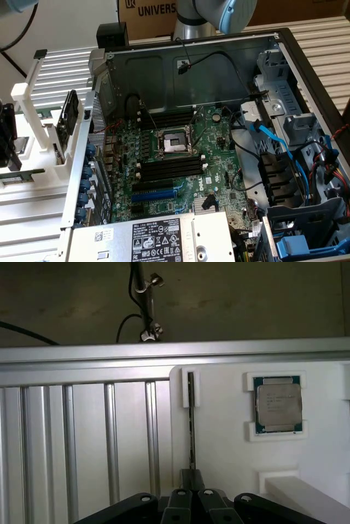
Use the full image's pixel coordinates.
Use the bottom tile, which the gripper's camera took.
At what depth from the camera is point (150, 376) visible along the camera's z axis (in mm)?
212

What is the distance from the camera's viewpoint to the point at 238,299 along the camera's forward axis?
112.5 cm

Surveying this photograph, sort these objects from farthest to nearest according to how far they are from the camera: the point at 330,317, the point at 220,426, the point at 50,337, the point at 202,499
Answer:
the point at 330,317, the point at 50,337, the point at 220,426, the point at 202,499

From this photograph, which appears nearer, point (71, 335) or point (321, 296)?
point (71, 335)

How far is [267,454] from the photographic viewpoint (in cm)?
20.8

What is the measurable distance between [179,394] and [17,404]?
155 millimetres

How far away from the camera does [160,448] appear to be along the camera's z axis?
0.691ft

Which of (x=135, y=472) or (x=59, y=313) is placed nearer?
(x=135, y=472)

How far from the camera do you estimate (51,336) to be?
3.447 ft

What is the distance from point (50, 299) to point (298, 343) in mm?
1205

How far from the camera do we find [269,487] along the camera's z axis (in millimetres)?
193

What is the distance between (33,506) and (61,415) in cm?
9.0

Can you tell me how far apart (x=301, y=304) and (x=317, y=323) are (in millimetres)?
133

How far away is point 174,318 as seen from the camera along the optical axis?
1.090m

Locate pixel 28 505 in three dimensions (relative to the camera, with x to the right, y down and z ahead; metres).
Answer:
(-0.138, 0.104, 0.201)

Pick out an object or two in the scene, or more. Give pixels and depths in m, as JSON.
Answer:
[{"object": "white holder", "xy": [218, 448], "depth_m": 0.206}, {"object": "processor chip", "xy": [278, 405], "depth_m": 0.198}, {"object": "ram", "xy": [191, 426], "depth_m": 0.193}]

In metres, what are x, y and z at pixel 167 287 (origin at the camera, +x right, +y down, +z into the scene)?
(-0.036, -0.554, 1.099)

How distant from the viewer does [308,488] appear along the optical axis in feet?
0.571
